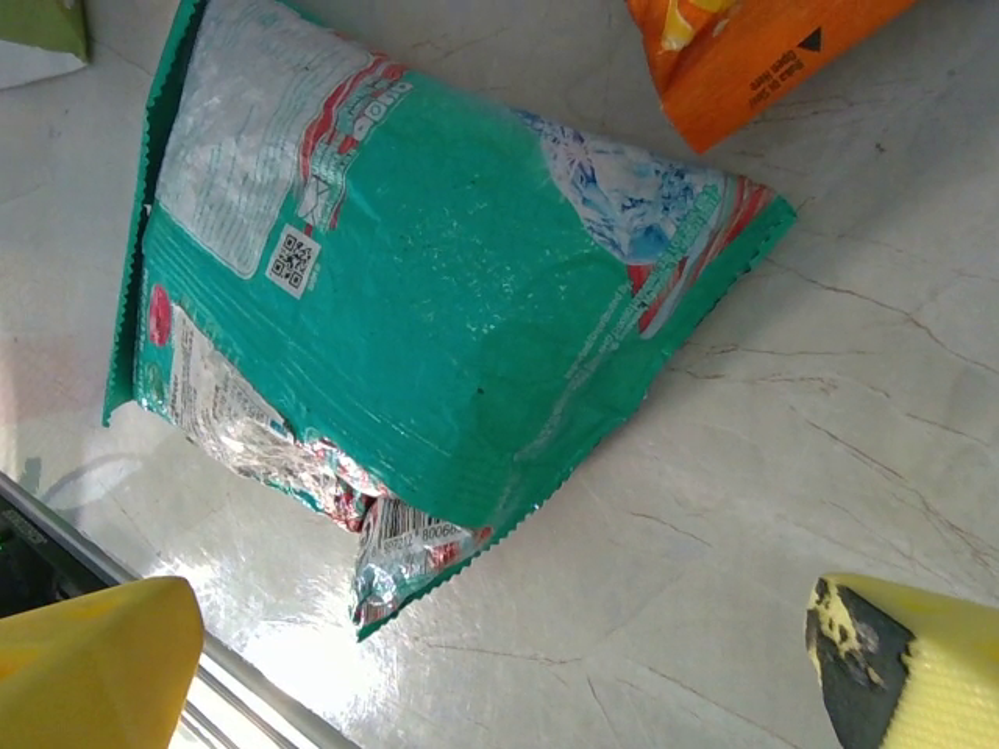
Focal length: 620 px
Of the teal-green foil packet at (403,287) or the orange-red packet at (726,58), which would a left-moving sweep hit last?
=> the teal-green foil packet
If this photo were mirrored horizontally, which would appear on the left, the orange-red packet at (726,58) or the teal-green foil packet at (403,287)?
=> the orange-red packet
